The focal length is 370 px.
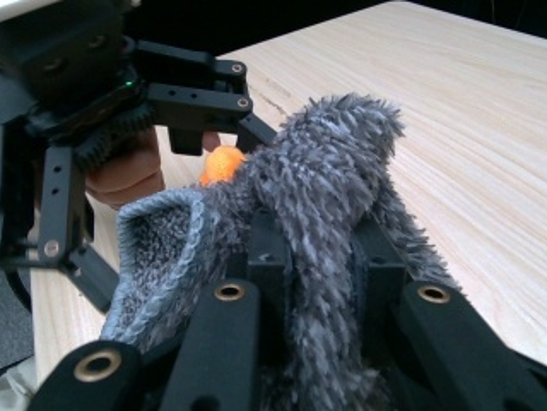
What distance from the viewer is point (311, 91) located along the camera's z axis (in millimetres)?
428

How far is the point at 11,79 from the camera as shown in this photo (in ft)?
0.52

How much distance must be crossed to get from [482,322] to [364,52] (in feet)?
1.60

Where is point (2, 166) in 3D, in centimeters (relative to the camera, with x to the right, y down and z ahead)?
(-10.8, -1.5, 14.7)

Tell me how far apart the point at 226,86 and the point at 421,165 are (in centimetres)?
18.9

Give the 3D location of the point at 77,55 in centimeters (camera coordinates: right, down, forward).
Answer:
(-8.0, -6.1, 15.0)

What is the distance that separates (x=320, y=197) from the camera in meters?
0.08

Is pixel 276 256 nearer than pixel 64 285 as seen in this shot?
Yes

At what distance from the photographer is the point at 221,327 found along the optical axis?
0.06 m

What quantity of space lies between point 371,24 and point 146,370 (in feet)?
1.98

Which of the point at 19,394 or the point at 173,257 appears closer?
the point at 173,257

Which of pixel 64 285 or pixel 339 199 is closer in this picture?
pixel 339 199

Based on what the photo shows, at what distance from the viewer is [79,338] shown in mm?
232

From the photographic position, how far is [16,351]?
1020 mm

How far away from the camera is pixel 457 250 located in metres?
0.24

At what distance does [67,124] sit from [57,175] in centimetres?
2.4

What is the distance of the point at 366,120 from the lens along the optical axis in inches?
3.65

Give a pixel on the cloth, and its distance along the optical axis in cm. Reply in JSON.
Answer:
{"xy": [322, 187], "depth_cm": 8.4}
